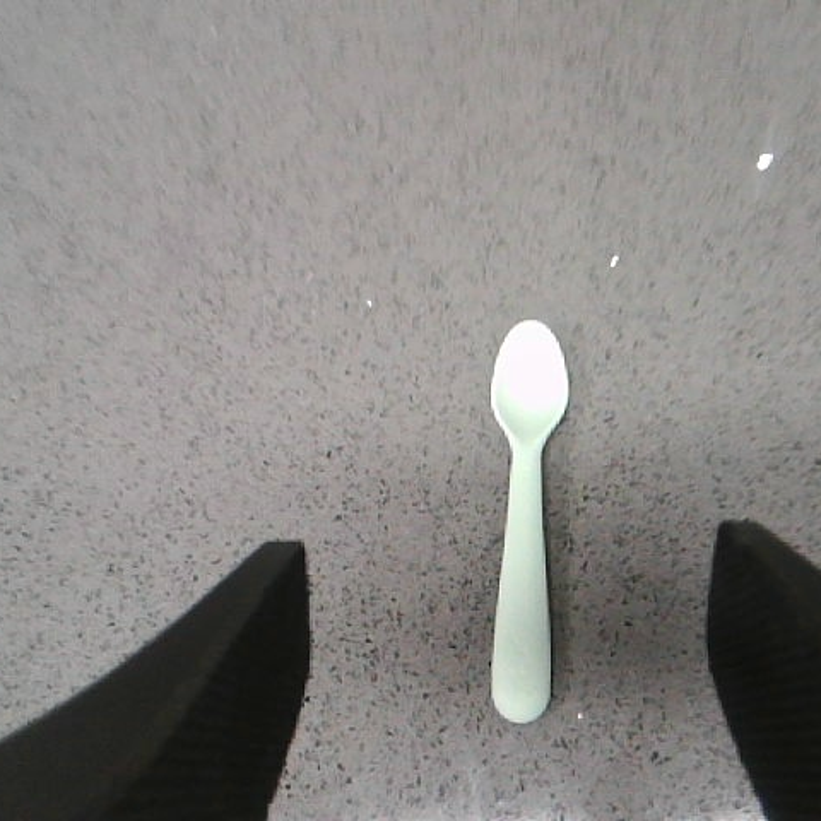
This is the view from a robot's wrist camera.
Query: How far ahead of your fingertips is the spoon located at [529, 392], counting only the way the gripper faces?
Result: 23 cm.
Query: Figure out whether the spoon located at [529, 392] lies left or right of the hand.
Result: Right.
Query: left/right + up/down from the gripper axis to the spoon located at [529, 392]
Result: 1 cm right, 7 cm down.
